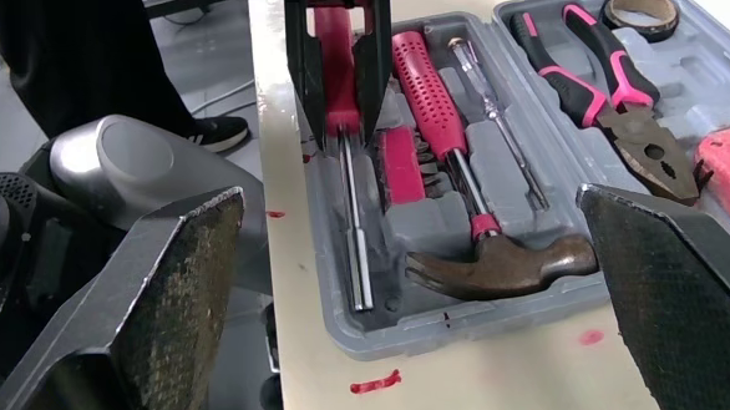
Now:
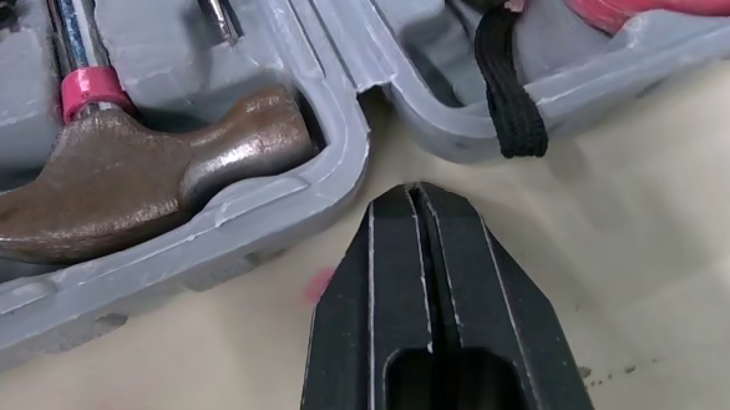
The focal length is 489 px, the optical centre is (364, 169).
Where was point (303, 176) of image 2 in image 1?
[599, 277]
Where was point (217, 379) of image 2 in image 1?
[547, 367]
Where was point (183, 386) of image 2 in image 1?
[530, 368]
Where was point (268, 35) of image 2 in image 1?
[568, 209]
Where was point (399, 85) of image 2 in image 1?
hidden
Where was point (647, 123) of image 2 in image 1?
out of view
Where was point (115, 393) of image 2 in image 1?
[498, 365]
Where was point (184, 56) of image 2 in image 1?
[530, 215]
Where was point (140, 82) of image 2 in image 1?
[509, 224]
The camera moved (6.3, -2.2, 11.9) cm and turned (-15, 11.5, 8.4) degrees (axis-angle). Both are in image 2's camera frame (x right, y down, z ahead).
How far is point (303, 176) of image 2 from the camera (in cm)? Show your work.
Same point in image 1: (599, 277)
Lens distortion: small
Without the rotation = (599, 277) rotated by (15, -11.5, -8.4) degrees = (488, 119)
Shift in x = 488 - 303 = 185 px
Pixels from centre = 488 - 364 = 124 px
Depth = (focal length · move right - pixels from centre · move ahead) / shift = (489 · 6.3 - 124 · 11.9) / 185 = (3080.7 - 1475.6) / 185 = 1605.1 / 185 = 8.7 cm
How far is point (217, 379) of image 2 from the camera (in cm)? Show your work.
Same point in image 1: (547, 367)
Lens distortion: small
Without the rotation = (547, 367) rotated by (15, -11.5, -8.4) degrees = (449, 205)
Shift in x = 449 - 217 = 232 px
Pixels from centre = 449 - 364 = 85 px
Depth = (focal length · move right - pixels from centre · move ahead) / shift = (489 · 6.3 - 85 · 11.9) / 232 = (3080.7 - 1011.5) / 232 = 2069.2 / 232 = 8.9 cm
